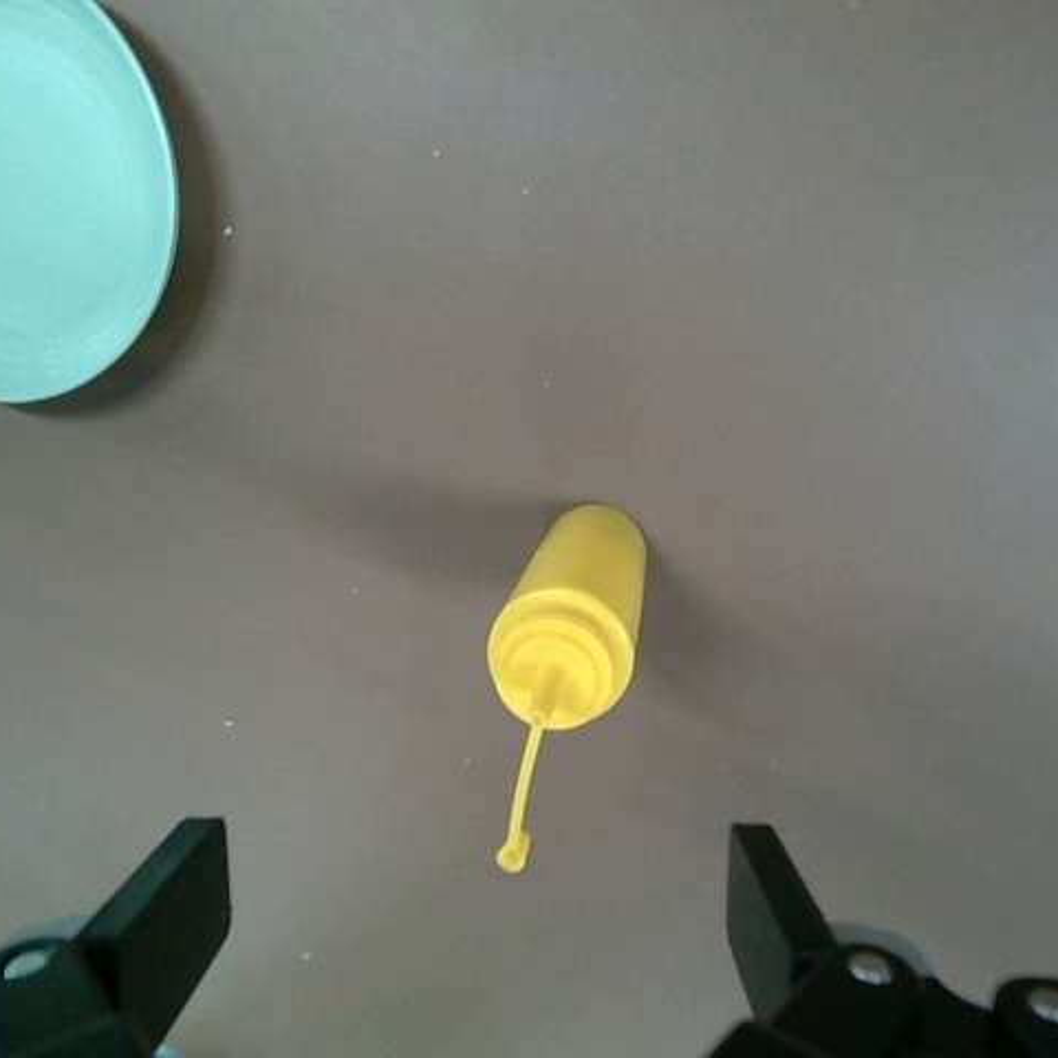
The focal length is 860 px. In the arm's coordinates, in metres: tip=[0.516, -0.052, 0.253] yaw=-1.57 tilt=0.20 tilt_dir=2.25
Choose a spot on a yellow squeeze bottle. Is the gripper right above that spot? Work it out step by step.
Yellow squeeze bottle: at (565, 633)
Going straight down, the gripper lands at: (557, 646)
Gap right in the picture ≈ 0.002 m
Gap up in the picture ≈ 0.002 m
Picture right, in the arm's axes = (cos(yaw), sin(yaw)) = (cos(-1.57), sin(-1.57)) = (0.001, -1.000)
Picture up, in the arm's axes = (-sin(yaw), cos(yaw)) = (1.000, 0.001)
Move = gap right × picture right + gap up × picture up = 0.002 × (0.001, -1.000) + 0.002 × (1.000, 0.001) = (0.002, -0.002) m
New position = tip + move = (0.516, -0.052) + (0.002, -0.002) = (0.518, -0.054) m
Distance to move = √(0.002² + (-0.002)²) = 0.003 m
Lined up (within 0.02 m)? 0.003 < 0.02, so yes
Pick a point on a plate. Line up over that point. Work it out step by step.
Plate: at (5, 199)
Going straight down, the gripper lands at: (557, 646)
Gap right in the picture ≈ -0.284 m
Gap up in the picture ≈ 0.158 m
Picture right, in the arm's axes = (cos(yaw), sin(yaw)) = (cos(-1.57), sin(-1.57)) = (0.001, -1.000)
Picture up, in the arm's axes = (-sin(yaw), cos(yaw)) = (1.000, 0.001)
Move = gap right × picture right + gap up × picture up = -0.284 × (0.001, -1.000) + 0.158 × (1.000, 0.001) = (0.158, 0.284) m
New position = tip + move = (0.516, -0.052) + (0.158, 0.284) = (0.674, 0.232) m
Distance to move = √(0.158² + 0.284²) = 0.325 m
Lined up before moving (within 0.02 m)? 0.325 ≥ 0.02, so no
